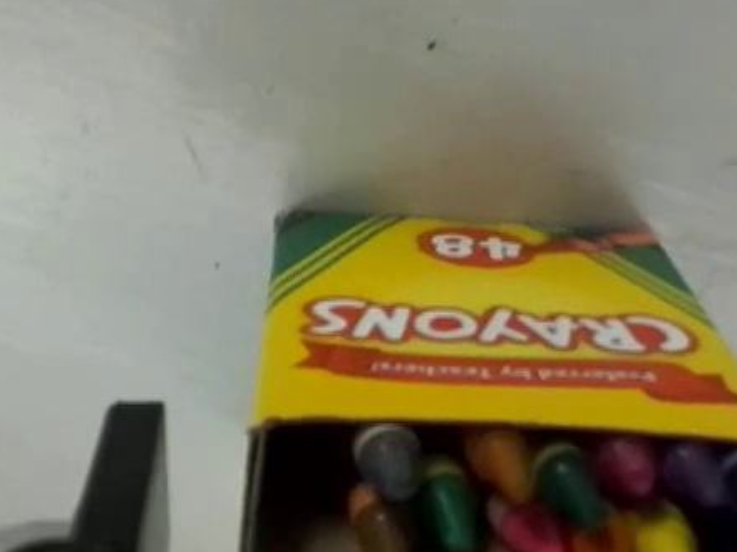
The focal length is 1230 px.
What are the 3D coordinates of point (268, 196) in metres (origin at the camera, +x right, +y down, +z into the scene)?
(-0.020, -0.016, 0.238)

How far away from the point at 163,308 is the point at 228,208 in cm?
2.6

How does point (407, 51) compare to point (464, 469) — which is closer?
point (464, 469)

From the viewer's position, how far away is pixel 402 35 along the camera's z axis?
0.23 metres

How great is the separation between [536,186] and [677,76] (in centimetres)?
3.2

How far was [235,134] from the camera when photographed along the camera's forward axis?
0.23 metres

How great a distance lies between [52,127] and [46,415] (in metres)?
0.07

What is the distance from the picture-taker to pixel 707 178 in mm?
236

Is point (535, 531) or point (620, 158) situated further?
point (620, 158)

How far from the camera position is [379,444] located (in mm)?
161

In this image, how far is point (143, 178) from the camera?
0.775 feet

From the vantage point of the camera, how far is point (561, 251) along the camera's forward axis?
22.4 cm

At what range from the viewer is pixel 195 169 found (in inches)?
9.27

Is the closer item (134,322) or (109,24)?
(109,24)

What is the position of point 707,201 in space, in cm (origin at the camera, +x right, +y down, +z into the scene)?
(6.3, -1.4, 23.8)

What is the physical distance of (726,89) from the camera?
229 millimetres

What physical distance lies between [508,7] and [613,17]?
1.9 centimetres

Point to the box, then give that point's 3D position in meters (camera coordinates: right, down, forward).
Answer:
[498, 338], at (0.019, 0.009, 0.188)
